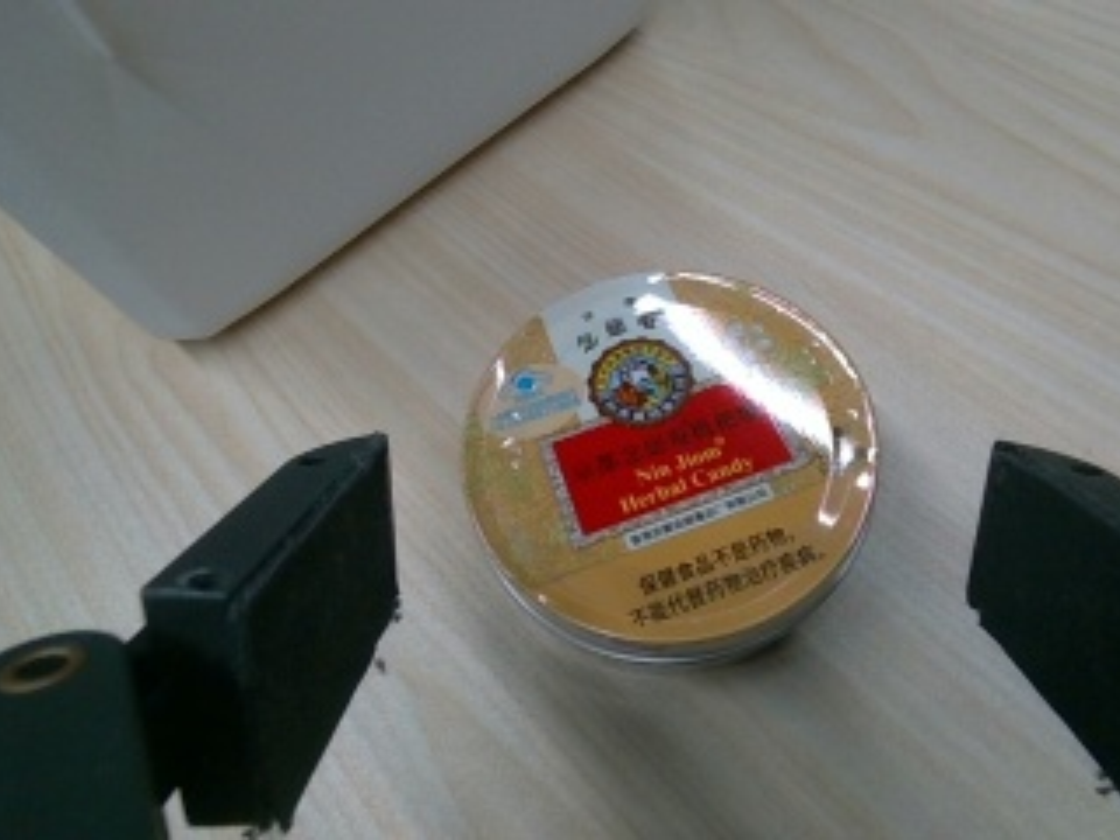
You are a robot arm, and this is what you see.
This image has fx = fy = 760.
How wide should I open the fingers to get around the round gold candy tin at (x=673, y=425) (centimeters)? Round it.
7
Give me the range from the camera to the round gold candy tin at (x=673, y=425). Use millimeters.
129
